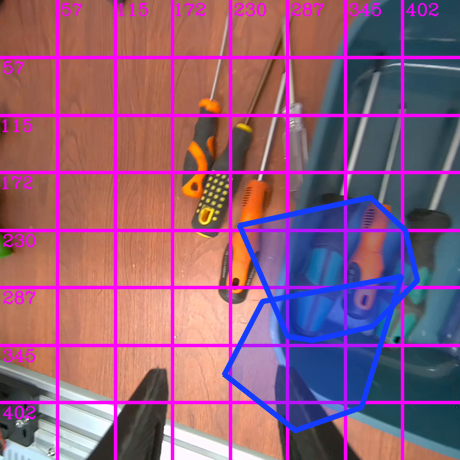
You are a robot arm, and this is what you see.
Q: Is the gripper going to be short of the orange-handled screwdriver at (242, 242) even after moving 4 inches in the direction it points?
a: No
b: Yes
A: b
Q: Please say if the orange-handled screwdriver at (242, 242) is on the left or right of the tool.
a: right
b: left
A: a
